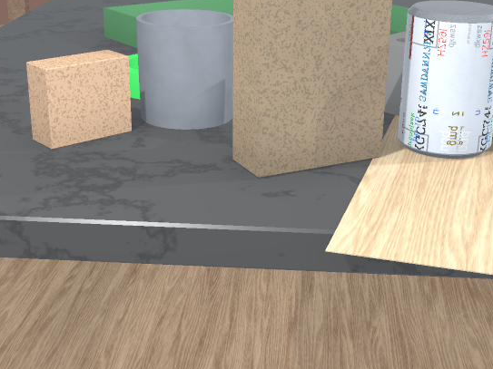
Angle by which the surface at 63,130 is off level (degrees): 90°
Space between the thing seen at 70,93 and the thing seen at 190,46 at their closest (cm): 2 cm
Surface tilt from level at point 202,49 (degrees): 90°
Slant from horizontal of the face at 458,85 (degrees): 90°
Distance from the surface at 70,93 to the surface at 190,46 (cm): 10 cm
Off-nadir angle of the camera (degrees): 68°
